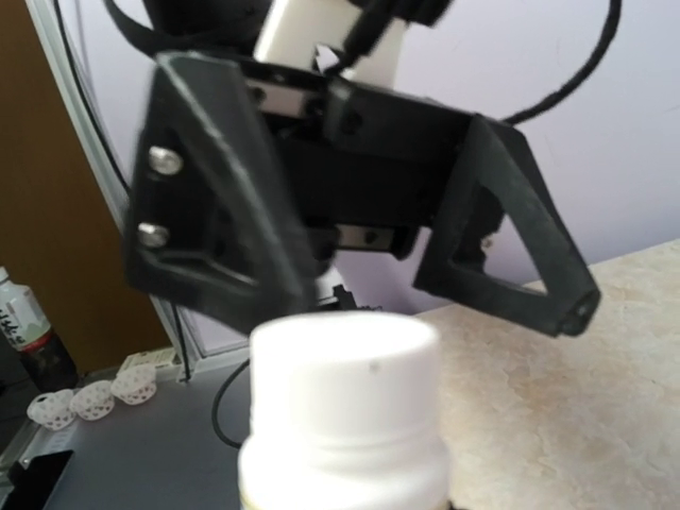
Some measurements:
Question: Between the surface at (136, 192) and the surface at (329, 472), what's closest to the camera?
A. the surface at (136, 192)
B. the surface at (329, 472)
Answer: B.

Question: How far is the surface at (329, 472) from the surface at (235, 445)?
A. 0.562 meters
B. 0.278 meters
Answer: A.

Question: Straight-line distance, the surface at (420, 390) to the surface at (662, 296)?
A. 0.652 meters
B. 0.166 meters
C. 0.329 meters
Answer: A.

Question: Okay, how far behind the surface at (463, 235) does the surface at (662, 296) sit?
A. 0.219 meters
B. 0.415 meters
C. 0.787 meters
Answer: B.

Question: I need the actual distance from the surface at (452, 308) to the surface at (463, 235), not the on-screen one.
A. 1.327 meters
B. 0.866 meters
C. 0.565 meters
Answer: C.

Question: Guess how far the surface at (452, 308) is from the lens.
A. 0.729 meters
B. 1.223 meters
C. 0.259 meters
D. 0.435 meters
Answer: A.

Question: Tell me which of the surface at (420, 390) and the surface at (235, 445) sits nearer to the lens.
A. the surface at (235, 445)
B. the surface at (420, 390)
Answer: B.

